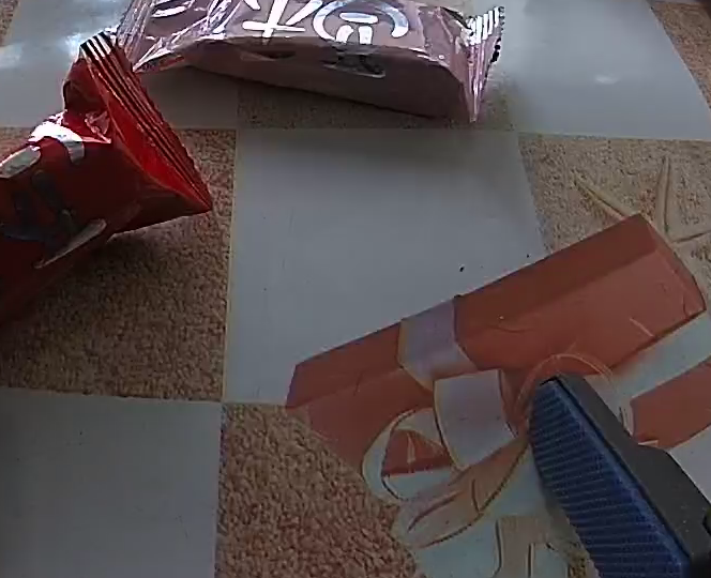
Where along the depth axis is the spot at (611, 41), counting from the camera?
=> 17.4 centimeters from the camera.
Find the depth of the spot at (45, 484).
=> 10.2 centimeters, roughly.
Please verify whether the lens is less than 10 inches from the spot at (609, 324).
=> Yes.
